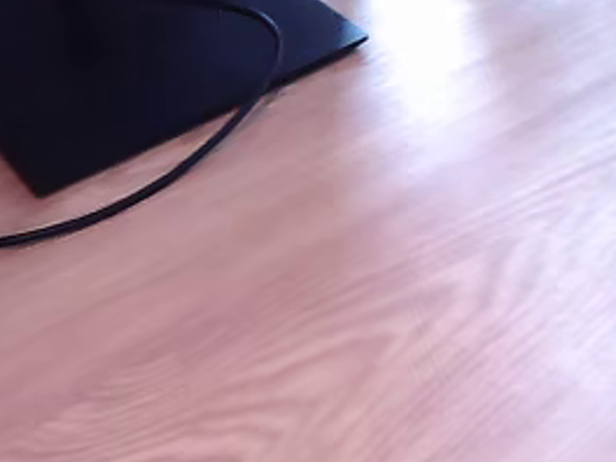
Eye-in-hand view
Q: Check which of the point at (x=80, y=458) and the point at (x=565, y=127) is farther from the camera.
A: My answer is the point at (x=565, y=127).
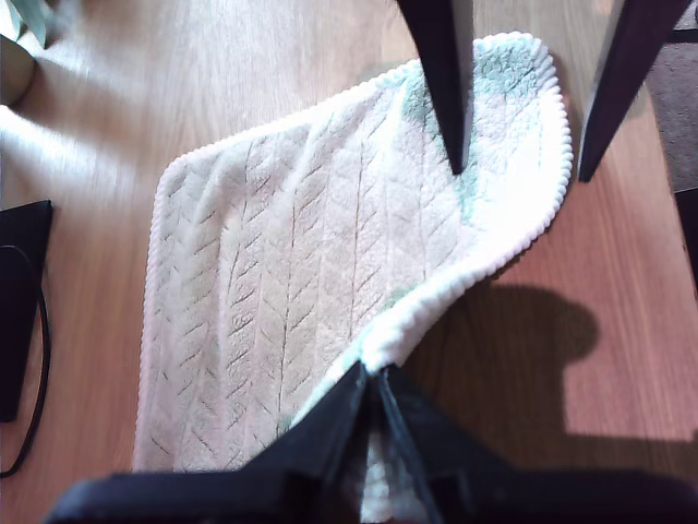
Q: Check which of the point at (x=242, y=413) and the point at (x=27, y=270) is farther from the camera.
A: My answer is the point at (x=27, y=270).
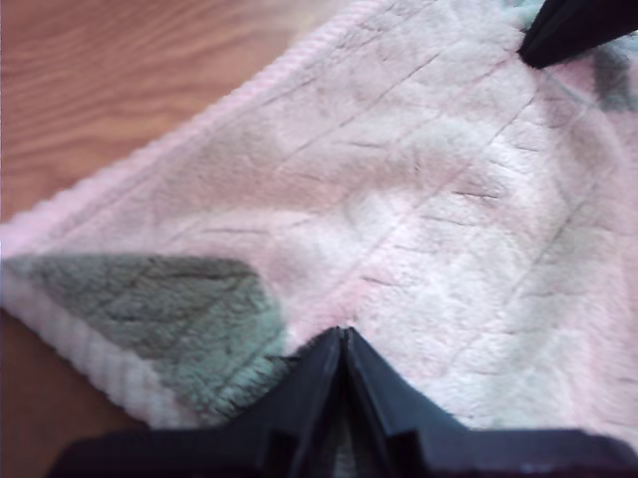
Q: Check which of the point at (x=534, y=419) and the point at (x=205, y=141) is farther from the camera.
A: My answer is the point at (x=205, y=141).
